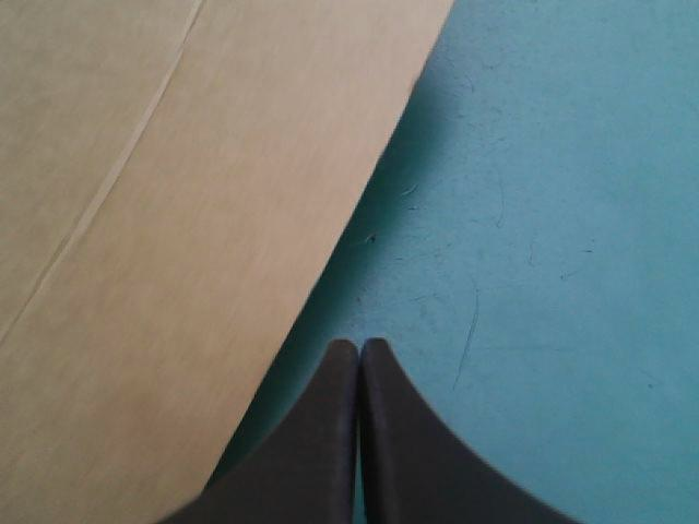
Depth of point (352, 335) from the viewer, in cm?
24.4 centimeters.

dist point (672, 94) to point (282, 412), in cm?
~26.0 centimeters

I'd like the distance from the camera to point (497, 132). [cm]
About 28.5 centimeters.

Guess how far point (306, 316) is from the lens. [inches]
Roughly 9.7 inches.

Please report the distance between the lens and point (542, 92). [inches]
Its depth is about 11.6 inches.

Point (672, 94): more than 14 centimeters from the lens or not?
yes

